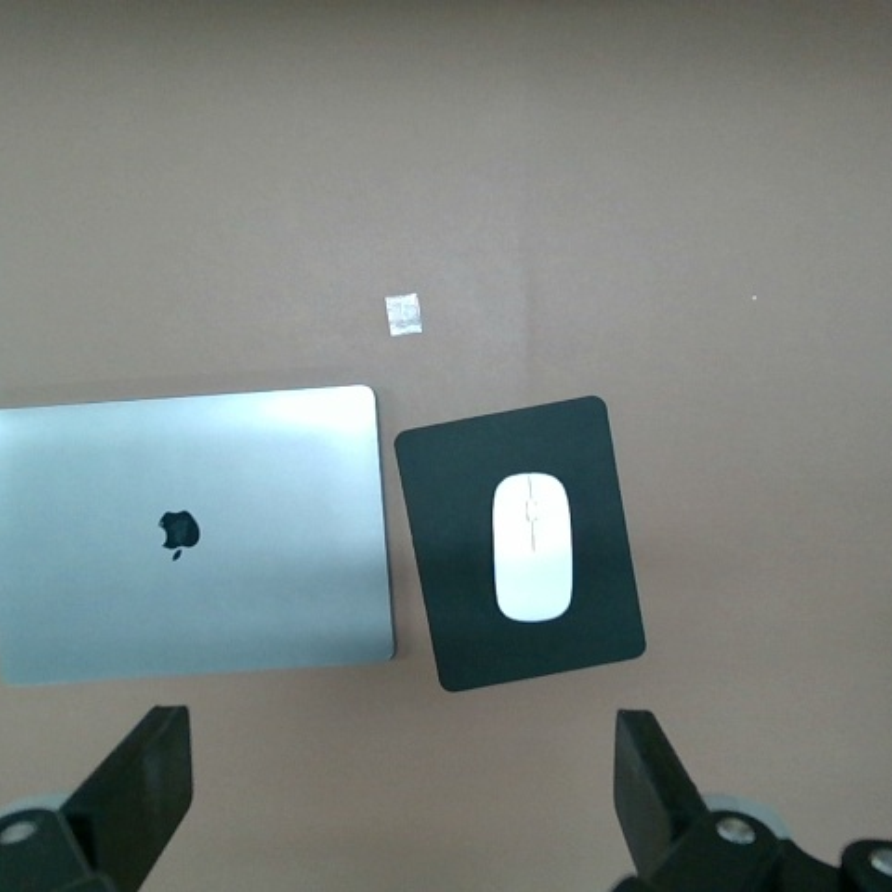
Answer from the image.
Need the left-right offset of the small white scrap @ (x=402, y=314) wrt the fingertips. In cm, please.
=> left by 2.6 cm
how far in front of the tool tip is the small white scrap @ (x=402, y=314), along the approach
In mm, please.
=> about 391 mm
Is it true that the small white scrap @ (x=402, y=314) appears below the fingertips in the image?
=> no
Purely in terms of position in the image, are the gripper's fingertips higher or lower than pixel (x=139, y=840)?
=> higher
